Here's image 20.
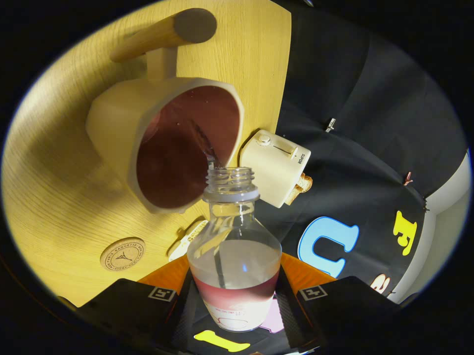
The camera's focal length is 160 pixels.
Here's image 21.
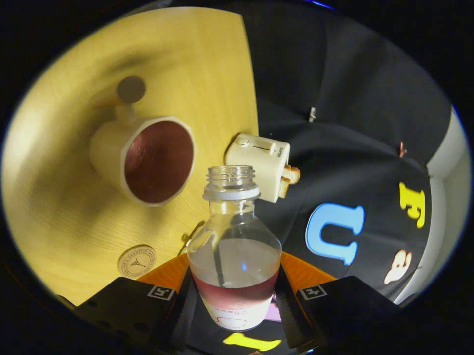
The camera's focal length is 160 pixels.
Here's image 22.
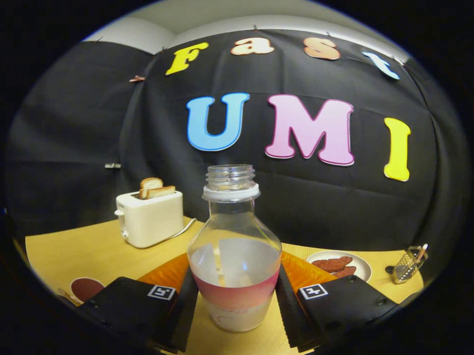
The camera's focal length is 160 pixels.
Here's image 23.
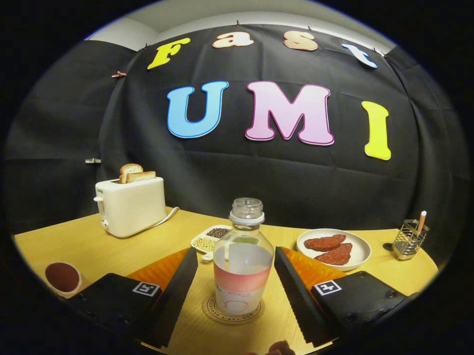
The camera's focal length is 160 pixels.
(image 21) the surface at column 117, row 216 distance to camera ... 18.2 centimeters
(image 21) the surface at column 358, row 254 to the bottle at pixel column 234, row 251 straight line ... 77.6 centimeters
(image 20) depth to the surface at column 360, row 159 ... 84.7 centimeters
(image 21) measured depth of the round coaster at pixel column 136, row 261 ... 20.7 centimeters
